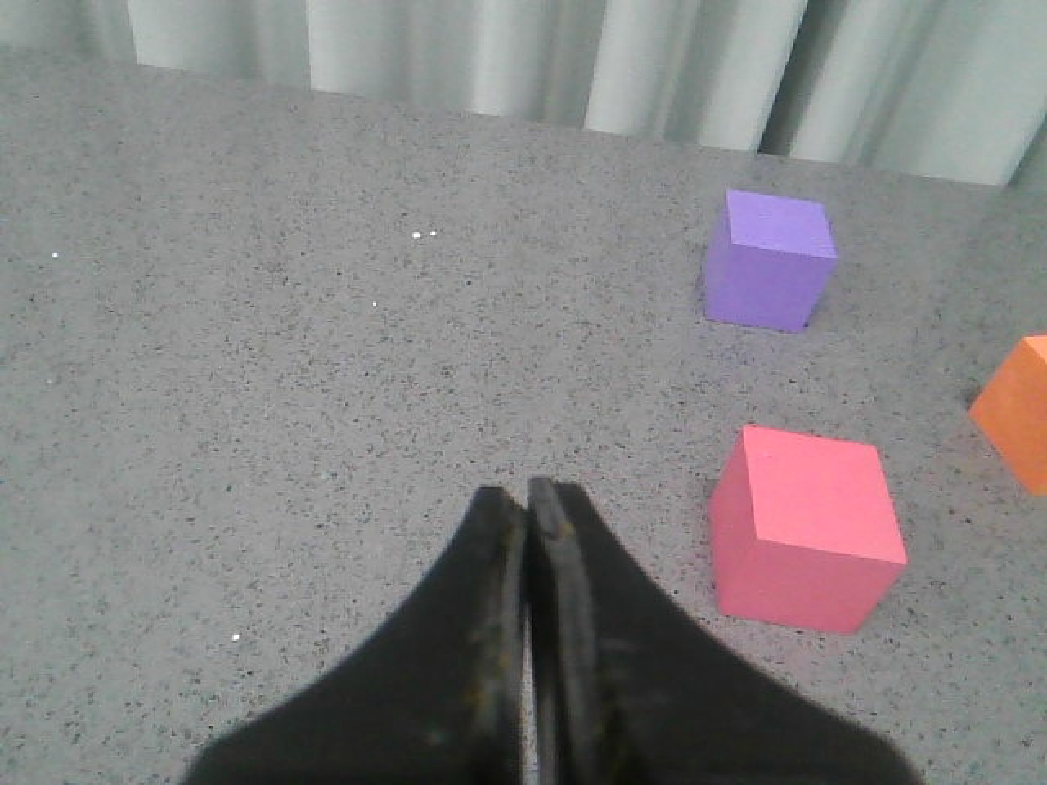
Q: Jaw opening for the purple cube at pixel (772, 252)?
A: 7.7 centimeters
Q: how far is it the purple cube at pixel (772, 252) to the orange block at pixel (1008, 409)
A: 14.9 centimeters
Q: Checking: how far is the purple cube at pixel (772, 252) from my camera right now?
A: 45.9 centimeters
Q: Which is the more distant of the pinkish-red block at pixel (808, 548) and the orange block at pixel (1008, 409)?
A: the orange block
Q: How wide is the pinkish-red block at pixel (808, 548) from the gripper's point of view?
A: 8.5 centimeters
